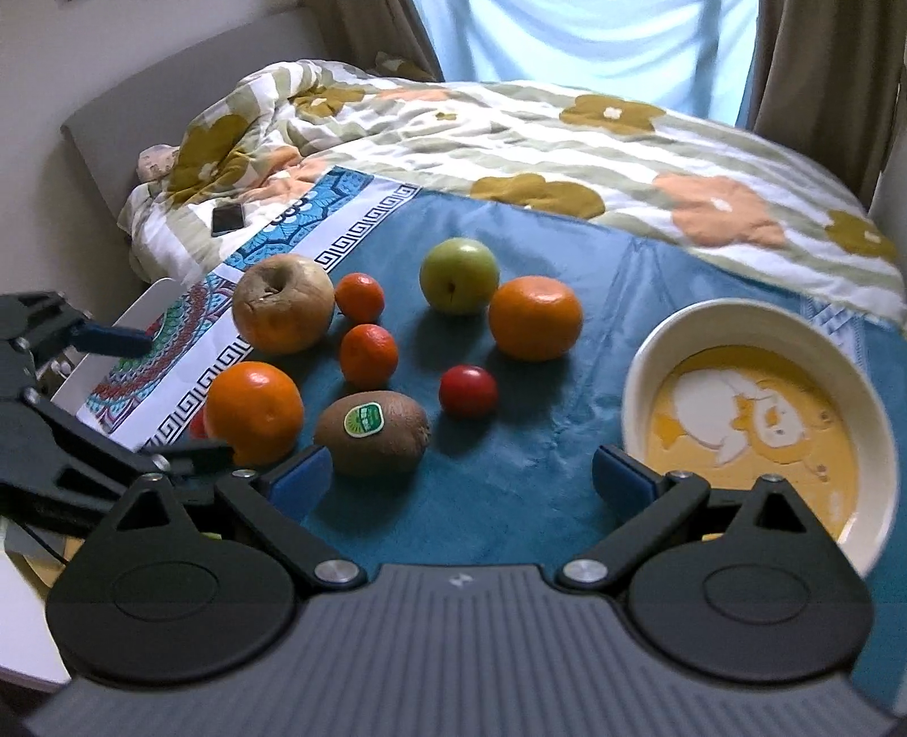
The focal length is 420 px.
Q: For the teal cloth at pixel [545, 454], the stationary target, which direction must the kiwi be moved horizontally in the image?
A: Right
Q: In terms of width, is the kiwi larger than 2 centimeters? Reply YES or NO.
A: YES
